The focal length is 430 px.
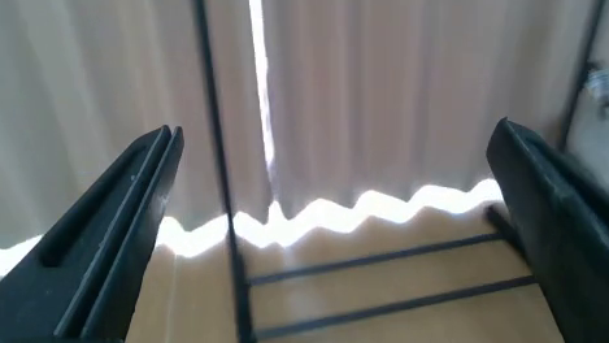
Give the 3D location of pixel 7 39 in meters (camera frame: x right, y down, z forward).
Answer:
(-0.640, -0.284, 0.885)

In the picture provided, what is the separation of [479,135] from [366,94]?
1.199 feet

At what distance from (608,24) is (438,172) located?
0.568 m

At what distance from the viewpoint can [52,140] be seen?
1018mm

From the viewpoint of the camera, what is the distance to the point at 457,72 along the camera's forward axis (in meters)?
1.065

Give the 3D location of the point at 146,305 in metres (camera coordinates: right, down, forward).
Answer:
(-0.354, 0.300, 0.949)

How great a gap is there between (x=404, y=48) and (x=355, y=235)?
0.497 metres

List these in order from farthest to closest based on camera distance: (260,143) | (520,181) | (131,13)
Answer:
(260,143) → (131,13) → (520,181)

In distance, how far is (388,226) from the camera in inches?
45.77

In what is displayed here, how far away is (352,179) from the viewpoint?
116.2 centimetres

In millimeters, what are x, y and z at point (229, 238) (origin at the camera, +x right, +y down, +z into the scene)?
(-152, 134, 856)

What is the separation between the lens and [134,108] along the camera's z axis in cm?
100.1

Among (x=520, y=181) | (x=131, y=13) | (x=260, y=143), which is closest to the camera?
(x=520, y=181)

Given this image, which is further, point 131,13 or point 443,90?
point 443,90

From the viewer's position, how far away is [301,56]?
97.9cm

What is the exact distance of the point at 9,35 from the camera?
0.882m

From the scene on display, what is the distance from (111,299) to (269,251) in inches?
38.44

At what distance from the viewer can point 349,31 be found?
950 mm

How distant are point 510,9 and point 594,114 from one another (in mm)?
330

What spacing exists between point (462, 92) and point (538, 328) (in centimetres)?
58.0

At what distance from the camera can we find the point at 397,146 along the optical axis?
1.134 metres

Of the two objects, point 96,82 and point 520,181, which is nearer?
point 520,181

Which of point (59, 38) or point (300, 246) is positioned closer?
point (59, 38)
